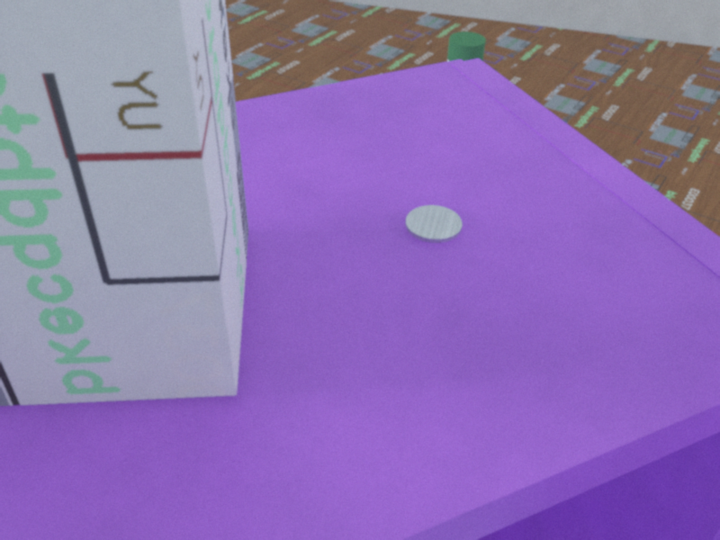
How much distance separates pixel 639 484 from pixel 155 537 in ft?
0.689

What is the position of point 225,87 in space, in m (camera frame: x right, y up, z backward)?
(-0.035, 0.047, -0.188)

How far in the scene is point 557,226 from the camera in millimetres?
248

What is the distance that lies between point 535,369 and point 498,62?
99.49 inches

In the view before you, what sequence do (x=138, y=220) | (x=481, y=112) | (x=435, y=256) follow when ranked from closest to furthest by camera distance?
(x=138, y=220), (x=435, y=256), (x=481, y=112)

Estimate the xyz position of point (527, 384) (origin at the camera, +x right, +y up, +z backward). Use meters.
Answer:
(0.045, -0.031, -0.194)

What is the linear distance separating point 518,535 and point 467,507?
270mm

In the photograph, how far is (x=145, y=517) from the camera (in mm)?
163

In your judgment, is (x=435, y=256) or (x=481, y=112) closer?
(x=435, y=256)

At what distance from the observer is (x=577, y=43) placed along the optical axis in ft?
8.872

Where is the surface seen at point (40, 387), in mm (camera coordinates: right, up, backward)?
(-80, -29, -182)

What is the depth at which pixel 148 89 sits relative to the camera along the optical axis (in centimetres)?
13.3

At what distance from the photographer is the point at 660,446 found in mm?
190

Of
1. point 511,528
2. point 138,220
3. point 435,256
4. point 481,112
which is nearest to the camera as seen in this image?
point 138,220

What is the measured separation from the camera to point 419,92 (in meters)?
0.322

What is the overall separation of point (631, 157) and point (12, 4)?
7.101 feet

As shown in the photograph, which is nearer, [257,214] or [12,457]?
[12,457]

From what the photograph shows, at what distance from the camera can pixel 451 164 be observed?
277 mm

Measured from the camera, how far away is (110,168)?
0.468 feet

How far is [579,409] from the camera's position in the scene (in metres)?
0.188

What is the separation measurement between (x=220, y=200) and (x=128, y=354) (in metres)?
0.044

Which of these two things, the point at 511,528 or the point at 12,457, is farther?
the point at 511,528

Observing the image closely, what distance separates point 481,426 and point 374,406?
0.090 feet
